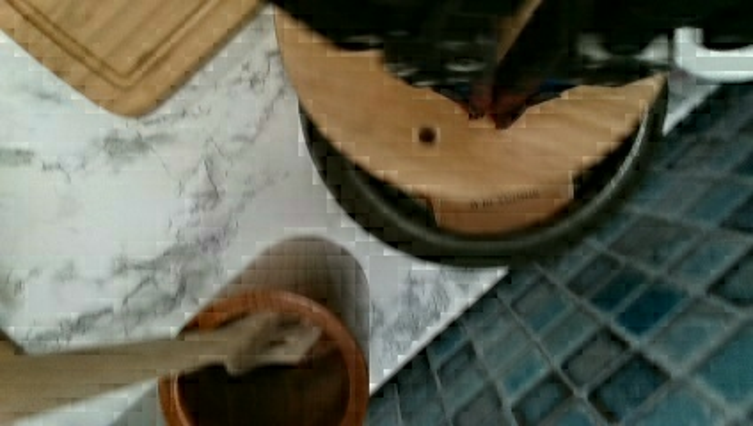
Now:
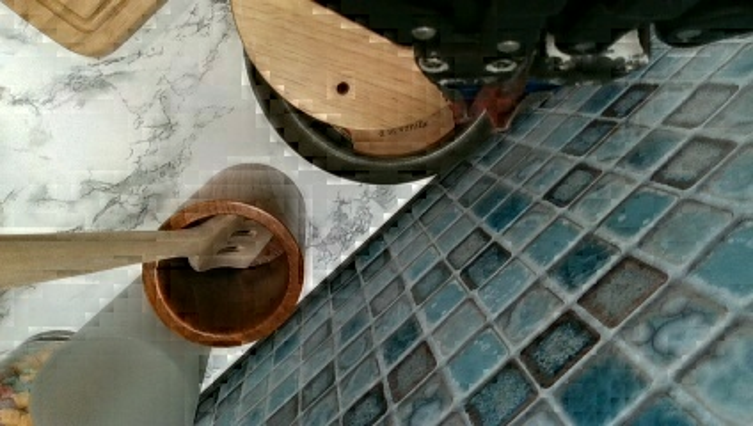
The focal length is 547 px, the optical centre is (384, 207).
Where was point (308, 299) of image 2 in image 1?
[370, 399]
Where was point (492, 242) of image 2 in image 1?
[634, 353]
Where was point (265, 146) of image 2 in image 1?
[322, 217]
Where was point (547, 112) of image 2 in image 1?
[681, 176]
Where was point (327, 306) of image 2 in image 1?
[394, 412]
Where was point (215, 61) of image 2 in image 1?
[270, 121]
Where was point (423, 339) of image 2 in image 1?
out of view
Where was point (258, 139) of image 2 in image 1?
[314, 210]
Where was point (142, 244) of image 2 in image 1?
[151, 358]
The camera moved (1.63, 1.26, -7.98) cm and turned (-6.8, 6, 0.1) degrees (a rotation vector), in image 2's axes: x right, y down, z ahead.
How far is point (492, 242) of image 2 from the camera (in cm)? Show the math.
Same point in image 1: (634, 353)
Lens distortion: small
Without the rotation = (634, 353) rotated by (6.8, -6, -0.1) degrees = (563, 280)
Shift in x = 563 − 492 = 71 px
Pixels from centre = 563 − 384 = 179 px
Depth = (focal length × move right − pixels from centre × move ahead) ÷ shift = (547 × 1.63 − 179 × (-7.98)) ÷ 71 = (891.61 − (-1428.42)) ÷ 71 = 2320.03 ÷ 71 = 32.7 cm
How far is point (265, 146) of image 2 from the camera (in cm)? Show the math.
Same point in image 1: (322, 217)
Lens distortion: small
Without the rotation = (322, 217) rotated by (6.8, -6, -0.1) degrees = (263, 152)
Shift in y = 152 − 146 = 6 px, too small to triangulate
Estimated depth ≈ 44.7 cm
